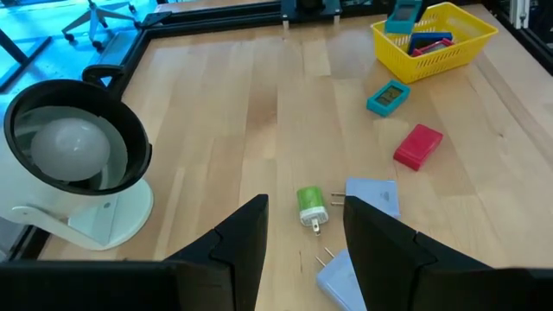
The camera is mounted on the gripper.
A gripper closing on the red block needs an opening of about 3.4 centimetres.
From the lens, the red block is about 35.6 centimetres away.
